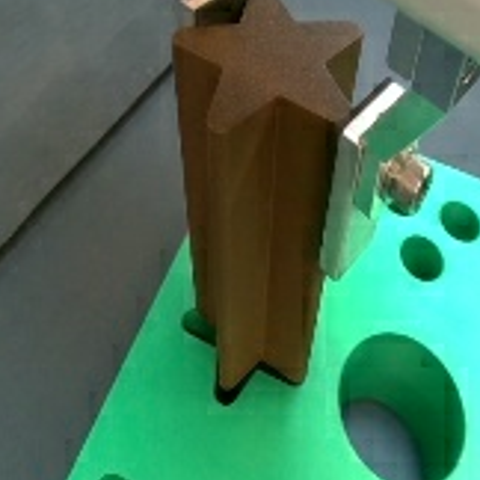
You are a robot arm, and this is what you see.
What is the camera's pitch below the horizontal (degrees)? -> around 48 deg
